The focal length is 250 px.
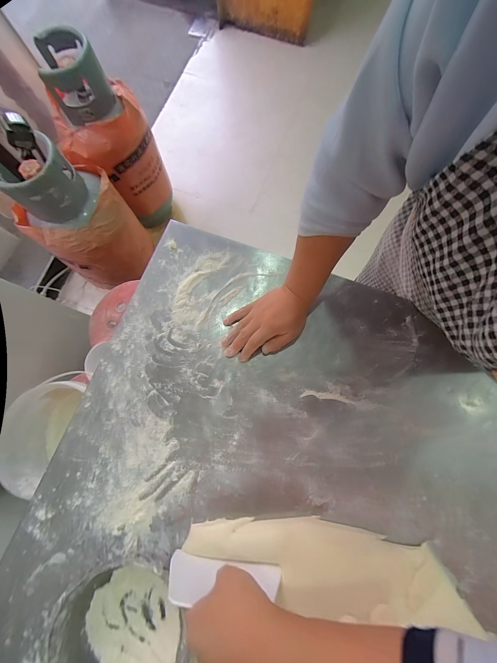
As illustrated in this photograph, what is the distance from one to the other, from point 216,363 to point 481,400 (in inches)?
17.25

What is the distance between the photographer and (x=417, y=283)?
1.373 ft

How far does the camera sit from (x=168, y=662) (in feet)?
1.10

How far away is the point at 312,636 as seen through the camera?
218mm

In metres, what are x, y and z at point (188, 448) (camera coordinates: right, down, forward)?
(-0.097, 0.187, 0.405)

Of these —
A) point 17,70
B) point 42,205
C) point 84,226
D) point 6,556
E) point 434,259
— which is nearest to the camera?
point 434,259

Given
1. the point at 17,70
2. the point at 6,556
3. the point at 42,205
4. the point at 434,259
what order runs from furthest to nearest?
the point at 17,70 > the point at 42,205 > the point at 6,556 > the point at 434,259

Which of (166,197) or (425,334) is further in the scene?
(166,197)

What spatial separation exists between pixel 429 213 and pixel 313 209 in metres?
0.13

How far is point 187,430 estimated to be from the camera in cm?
41.1

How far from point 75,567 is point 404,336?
2.079ft

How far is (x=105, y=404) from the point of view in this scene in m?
0.42

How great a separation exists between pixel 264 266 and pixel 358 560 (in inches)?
18.49

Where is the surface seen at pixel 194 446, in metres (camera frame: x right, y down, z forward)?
(-0.086, 0.184, 0.406)

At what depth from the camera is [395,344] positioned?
0.43m

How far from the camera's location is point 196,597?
31.7 centimetres

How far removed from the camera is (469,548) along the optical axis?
0.37 metres

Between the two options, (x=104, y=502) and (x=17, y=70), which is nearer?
(x=104, y=502)

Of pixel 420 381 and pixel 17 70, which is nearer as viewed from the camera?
pixel 420 381

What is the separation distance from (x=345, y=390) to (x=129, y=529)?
0.40 meters

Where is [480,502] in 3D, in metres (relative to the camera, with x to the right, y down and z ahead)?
(0.350, 0.259, 0.382)

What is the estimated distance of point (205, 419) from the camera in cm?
41.4

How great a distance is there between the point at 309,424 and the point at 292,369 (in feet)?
0.30
